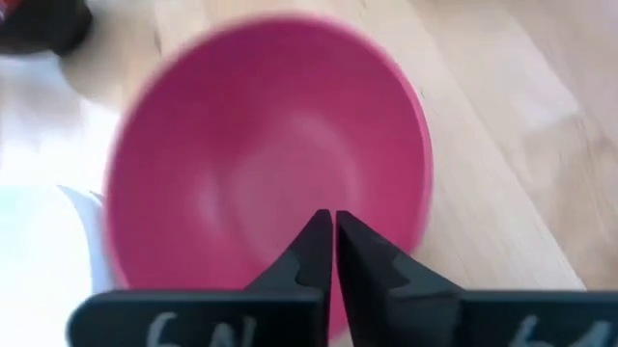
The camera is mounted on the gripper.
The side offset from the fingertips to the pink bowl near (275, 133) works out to 3.2 cm to the left.
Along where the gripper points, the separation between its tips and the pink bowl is 10.1 cm.
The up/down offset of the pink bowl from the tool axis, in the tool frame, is 0.9 cm up.
